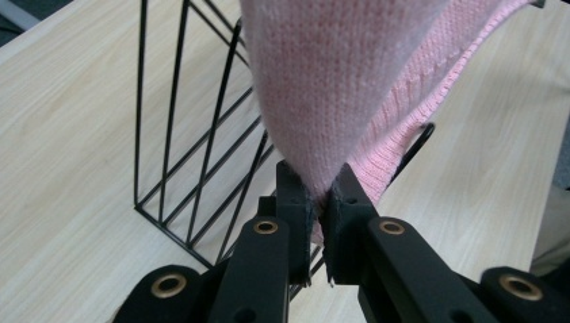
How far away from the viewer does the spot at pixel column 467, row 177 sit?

The camera is separated from the spot at pixel column 467, row 177 by 0.313m.

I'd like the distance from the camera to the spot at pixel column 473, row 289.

From where the picture was taken, the spot at pixel column 473, row 289 is about 0.058m away.

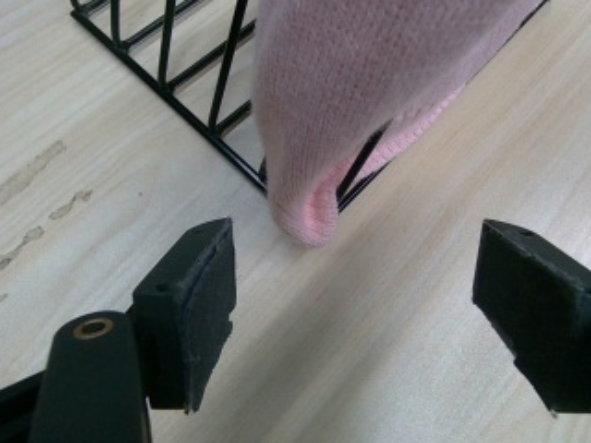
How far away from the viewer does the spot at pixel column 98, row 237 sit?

The camera is separated from the spot at pixel column 98, row 237 by 0.166m.

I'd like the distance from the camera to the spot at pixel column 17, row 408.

From where the picture was taken, the spot at pixel column 17, row 408 is about 0.063m away.

